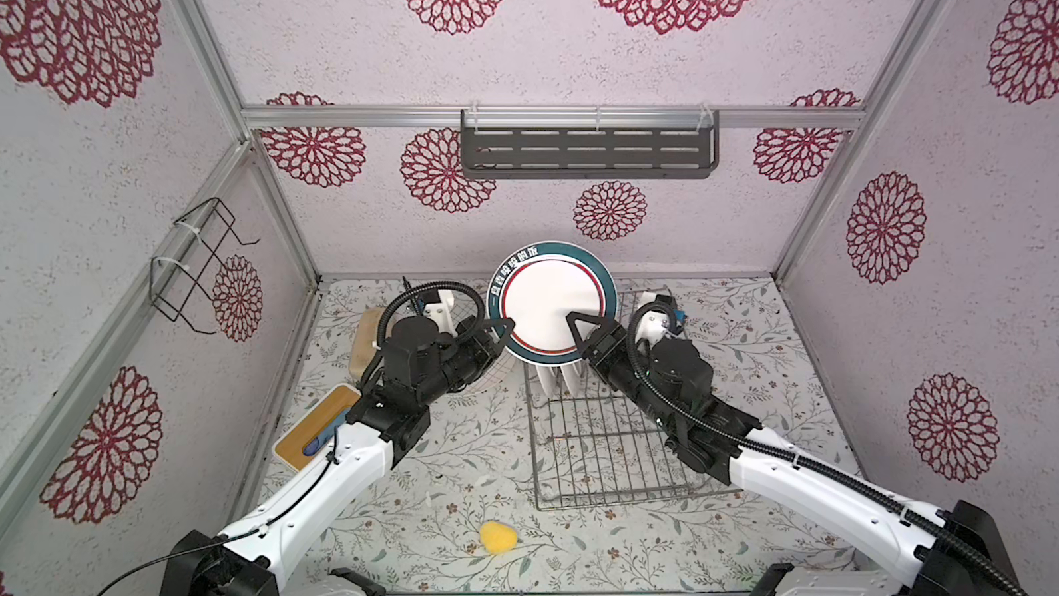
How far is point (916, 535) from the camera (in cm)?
43.1
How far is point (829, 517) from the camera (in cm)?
48.4
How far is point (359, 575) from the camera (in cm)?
68.1
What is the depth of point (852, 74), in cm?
91.0
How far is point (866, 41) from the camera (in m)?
0.860
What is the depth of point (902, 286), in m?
0.902
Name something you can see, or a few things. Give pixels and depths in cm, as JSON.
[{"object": "yellow sponge piece", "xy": [498, 538], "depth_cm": 82.8}]
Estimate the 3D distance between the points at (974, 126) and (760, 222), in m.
0.456
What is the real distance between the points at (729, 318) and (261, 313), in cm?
104.3
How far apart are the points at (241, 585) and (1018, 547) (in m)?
0.962
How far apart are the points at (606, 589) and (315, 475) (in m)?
0.532
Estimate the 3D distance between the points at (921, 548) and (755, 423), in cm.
18.0
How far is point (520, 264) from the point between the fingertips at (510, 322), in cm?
9.3
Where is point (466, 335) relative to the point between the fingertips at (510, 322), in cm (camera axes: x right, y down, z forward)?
-5.9, 1.9, -8.7
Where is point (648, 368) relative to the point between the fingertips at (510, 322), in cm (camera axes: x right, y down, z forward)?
16.7, 5.4, -19.1
